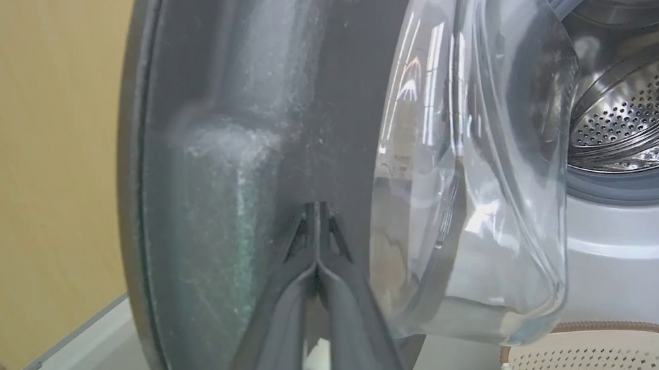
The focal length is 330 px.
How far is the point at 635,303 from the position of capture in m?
0.505

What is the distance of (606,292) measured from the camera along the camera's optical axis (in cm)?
51.5

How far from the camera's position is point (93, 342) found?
68.7 centimetres

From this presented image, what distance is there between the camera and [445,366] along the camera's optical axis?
60.3 centimetres

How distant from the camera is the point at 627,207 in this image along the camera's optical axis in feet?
1.526

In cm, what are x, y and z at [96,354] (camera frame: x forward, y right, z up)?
(67.3, -50.0, -36.4)

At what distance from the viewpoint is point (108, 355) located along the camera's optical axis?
681 mm

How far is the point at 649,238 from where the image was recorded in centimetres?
46.9

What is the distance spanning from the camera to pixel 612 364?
49.6cm

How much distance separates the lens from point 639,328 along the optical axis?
18.55 inches

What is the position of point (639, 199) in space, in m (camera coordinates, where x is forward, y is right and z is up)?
(0.456, 0.440, -0.020)

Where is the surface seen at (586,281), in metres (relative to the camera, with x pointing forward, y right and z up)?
(0.521, 0.416, -0.157)
